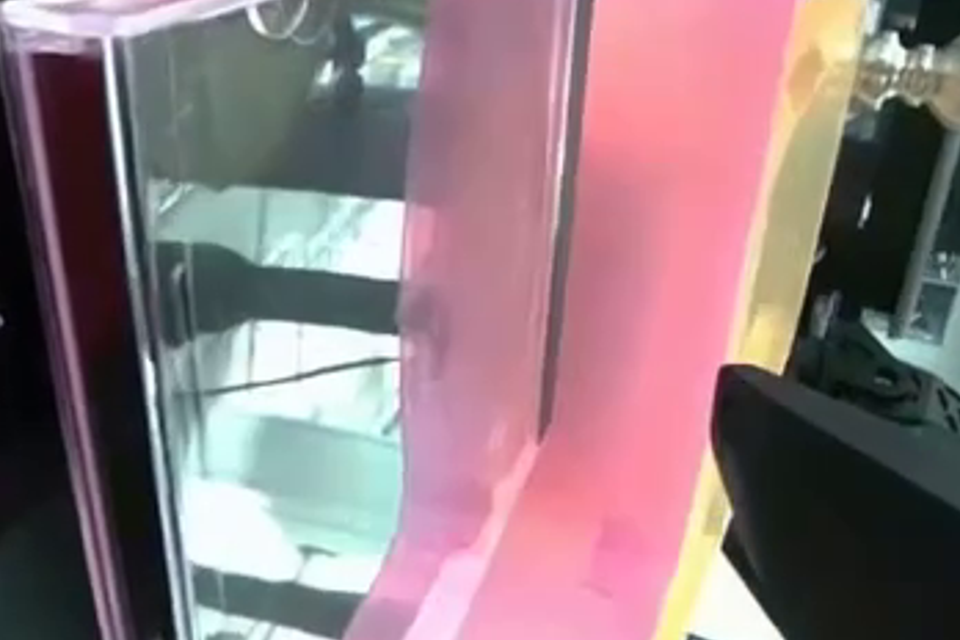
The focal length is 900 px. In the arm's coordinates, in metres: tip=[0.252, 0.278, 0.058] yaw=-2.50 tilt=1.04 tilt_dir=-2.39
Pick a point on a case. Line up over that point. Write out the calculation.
Case: at (335, 70)
Going straight down, the gripper lands at: (338, 375)
Gap right in the image ≈ -0.004 m
Gap up in the image ≈ 0.040 m
Image right, in the arm's axes = (cos(yaw), sin(yaw)) = (cos(-2.50), sin(-2.50)) = (-0.801, -0.598)
Image up, in the arm's axes = (-sin(yaw), cos(yaw)) = (0.598, -0.801)
Move = gap right · image right + gap up · image up = -0.004 · (-0.801, -0.598) + 0.040 · (0.598, -0.801) = (0.027, -0.030) m
Goal = tip + move = (0.252, 0.278) + (0.027, -0.030) = (0.279, 0.248) m
Distance to move = √(0.027² + (-0.030)²) = 0.040 m
Lined up to begin with (within 0.02 m)? 0.040 ≥ 0.02, so no
